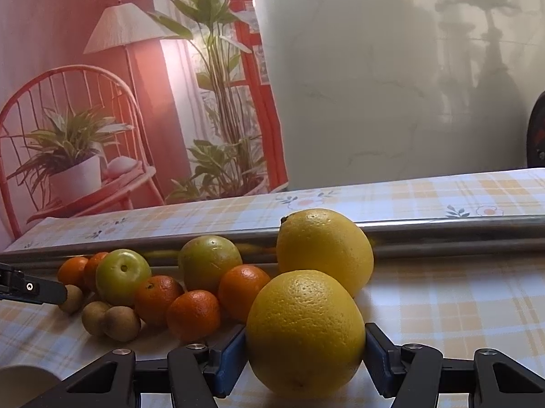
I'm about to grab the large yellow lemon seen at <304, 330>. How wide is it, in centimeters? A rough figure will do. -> 4 centimeters
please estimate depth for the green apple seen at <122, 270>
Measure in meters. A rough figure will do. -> Depth: 0.23 meters.
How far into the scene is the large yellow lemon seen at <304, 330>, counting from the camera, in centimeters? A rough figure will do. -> 11 centimeters, roughly.
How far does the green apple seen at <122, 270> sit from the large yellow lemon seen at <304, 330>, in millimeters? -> Roughly 184 millimeters in a straight line.
